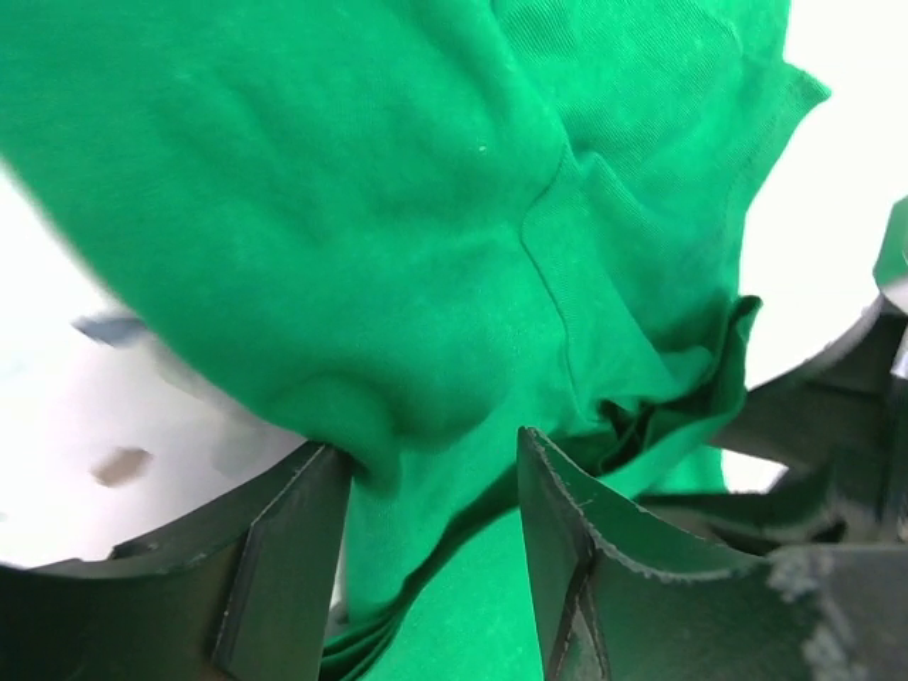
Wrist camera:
the green cloth at (430, 227) separation from fingertips = 5.5 centimeters
